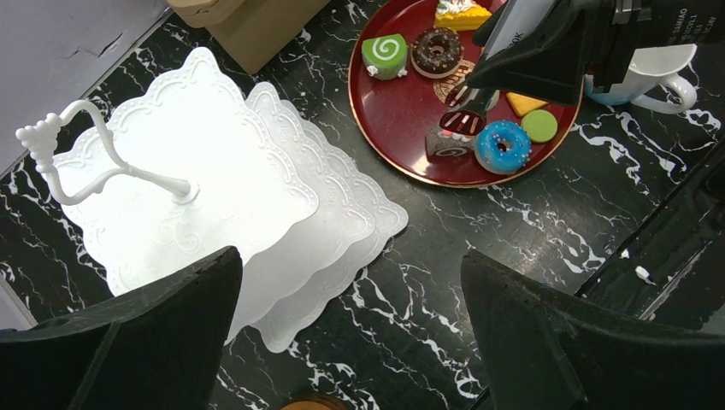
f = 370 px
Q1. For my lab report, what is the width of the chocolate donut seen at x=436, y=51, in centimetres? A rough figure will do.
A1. 7 centimetres

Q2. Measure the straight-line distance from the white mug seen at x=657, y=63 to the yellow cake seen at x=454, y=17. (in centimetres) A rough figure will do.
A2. 24 centimetres

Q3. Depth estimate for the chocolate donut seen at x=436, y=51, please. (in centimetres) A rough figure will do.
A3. 49 centimetres

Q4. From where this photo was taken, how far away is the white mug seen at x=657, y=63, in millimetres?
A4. 400 millimetres

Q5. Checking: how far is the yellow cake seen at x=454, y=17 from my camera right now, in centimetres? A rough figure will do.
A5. 49 centimetres

